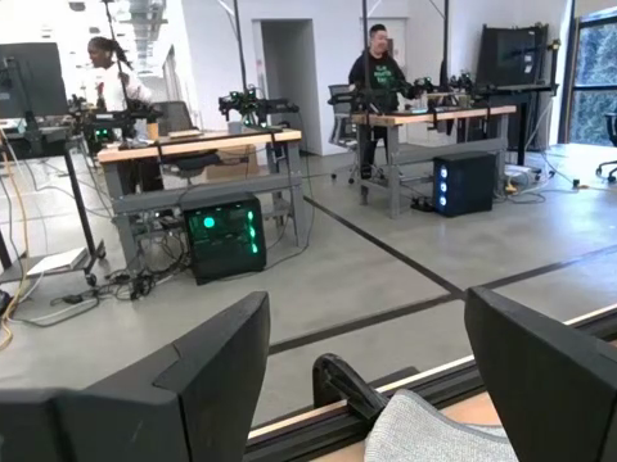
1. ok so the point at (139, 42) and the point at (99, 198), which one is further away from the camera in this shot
The point at (139, 42) is further.
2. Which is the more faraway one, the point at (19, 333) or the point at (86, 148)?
The point at (86, 148) is deeper.
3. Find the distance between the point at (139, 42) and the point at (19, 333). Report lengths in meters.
Straight line: 3.75 metres.
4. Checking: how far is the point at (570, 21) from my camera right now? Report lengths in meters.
The depth is 4.79 metres.
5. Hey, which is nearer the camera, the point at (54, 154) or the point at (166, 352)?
The point at (166, 352) is nearer.
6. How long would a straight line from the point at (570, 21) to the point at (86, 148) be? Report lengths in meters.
Somewhere around 5.35 metres.
